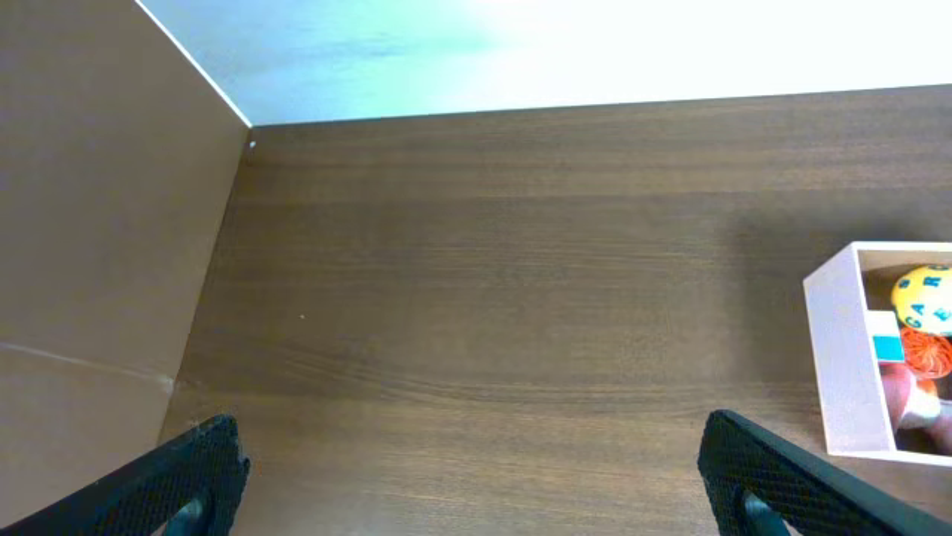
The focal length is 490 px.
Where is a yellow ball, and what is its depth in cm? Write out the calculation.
Position in the image: (924, 288)
Endpoints: (921, 267), (921, 331)
Size in pixels = 331 - 267 = 64 px
Physical size ≈ 6.1 cm
Depth = focal length × physical size / size in pixels = 490 × 6.1 / 64 = 46.7 cm
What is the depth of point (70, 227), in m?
0.500
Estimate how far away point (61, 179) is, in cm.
49.0
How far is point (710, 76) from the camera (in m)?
0.622
